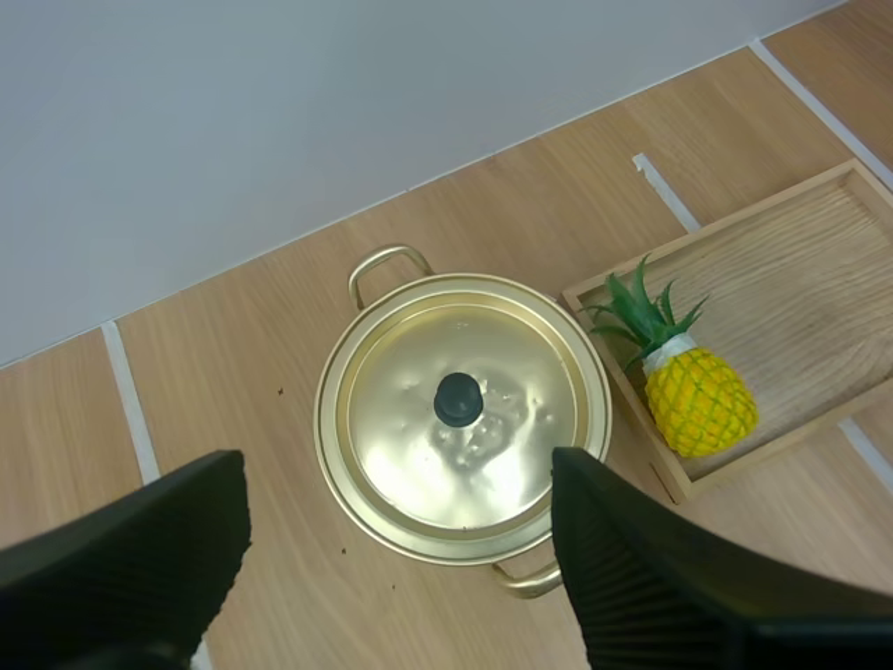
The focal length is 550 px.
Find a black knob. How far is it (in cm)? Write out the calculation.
Location: (458, 398)
Opposite edges: (459, 371), (459, 427)
Size in pixels = 427 - 371 = 56 px
Real size ≈ 3.2 cm
Depth = focal length × real size / size in pixels = 550 × 3.2 / 56 = 31.4 cm
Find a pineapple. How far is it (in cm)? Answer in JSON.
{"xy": [696, 398], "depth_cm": 31.6}
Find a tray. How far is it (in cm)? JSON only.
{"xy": [823, 237], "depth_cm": 41.1}
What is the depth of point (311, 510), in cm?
36.8
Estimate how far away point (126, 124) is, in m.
0.288
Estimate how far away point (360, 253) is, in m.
0.440
